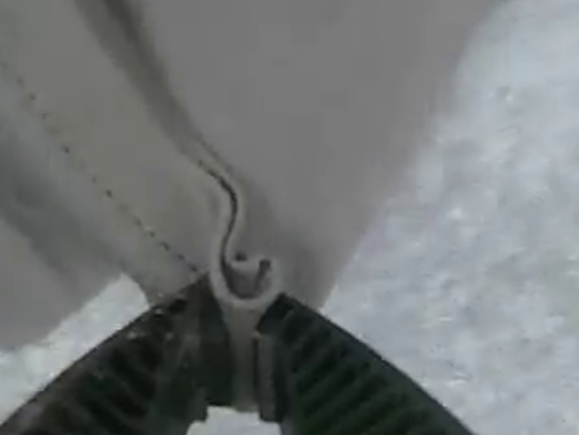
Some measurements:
Q1. What's the range from the camera to the spot at pixel [85, 294]? A rough figure will do. Reply in plain English.
A1. From where the picture was taken, the spot at pixel [85, 294] is about 15 centimeters away.

Q2. Does the spot at pixel [487, 39] fall at a range of less than 10 centimeters from the camera?
A2. No

Q3. Could you check which is nearer to the camera, the spot at pixel [455, 14] or the spot at pixel [319, 374]? Reply in plain English.
A3. Between the spot at pixel [455, 14] and the spot at pixel [319, 374], the one closer to the camera is the spot at pixel [319, 374].

Q4. Which is closest to the camera between the spot at pixel [119, 18] and the spot at pixel [539, 271]? Reply in plain English.
A4. Out of the spot at pixel [119, 18] and the spot at pixel [539, 271], closest to the camera is the spot at pixel [119, 18].

Q5. For this image, determine the depth of the spot at pixel [85, 340]. A rough figure will do. Reply in plain English.
A5. The estimated depth of the spot at pixel [85, 340] from the camera is 16 centimeters.

Q6. How far from the spot at pixel [85, 294] is the spot at pixel [539, 271]? A rough figure will do. Reply in plain English.
A6. The Euclidean distance from the spot at pixel [539, 271] to the spot at pixel [85, 294] measures 9 centimeters.

